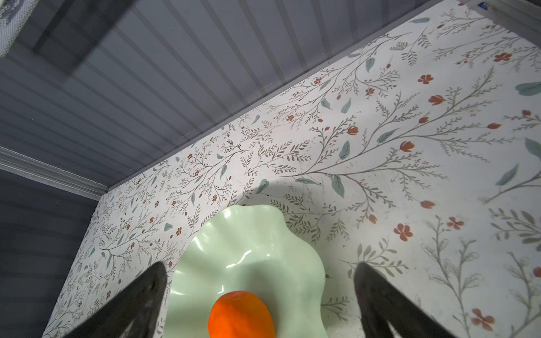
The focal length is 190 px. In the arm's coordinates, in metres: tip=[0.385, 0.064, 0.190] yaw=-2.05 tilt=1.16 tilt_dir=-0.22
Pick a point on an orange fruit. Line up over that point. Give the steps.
Orange fruit: at (239, 318)
Spot straight below the gripper: (323, 289)
Error right in the picture ≈ -0.094 m
Error up in the picture ≈ -0.022 m
Picture right, in the arm's axes = (cos(yaw), sin(yaw)) = (cos(-2.05), sin(-2.05)) = (-0.461, -0.887)
Picture up, in the arm's axes = (-sin(yaw), cos(yaw)) = (0.887, -0.461)
Move = error right × picture right + error up × picture up = -0.094 × (-0.461, -0.887) + (-0.022) × (0.887, -0.461) = (0.024, 0.094) m
Goal = tip + move = (0.385, 0.064) + (0.024, 0.094) = (0.409, 0.158) m
Distance to move = √(0.024² + 0.094²) = 0.097 m
Lined up already (within 0.02 m)? 0.097 ≥ 0.02, so no
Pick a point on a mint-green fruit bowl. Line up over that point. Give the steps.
Mint-green fruit bowl: at (245, 252)
Spot straight below the gripper: (323, 289)
Error right in the picture ≈ -0.124 m
Error up in the picture ≈ 0.054 m
Picture right, in the arm's axes = (cos(yaw), sin(yaw)) = (cos(-2.05), sin(-2.05)) = (-0.461, -0.887)
Picture up, in the arm's axes = (-sin(yaw), cos(yaw)) = (0.887, -0.461)
Move = error right × picture right + error up × picture up = -0.124 × (-0.461, -0.887) + 0.054 × (0.887, -0.461) = (0.105, 0.085) m
Goal = tip + move = (0.385, 0.064) + (0.105, 0.085) = (0.490, 0.149) m
Distance to move = √(0.105² + 0.085²) = 0.135 m
Lined up already (within 0.02 m)? 0.135 ≥ 0.02, so no
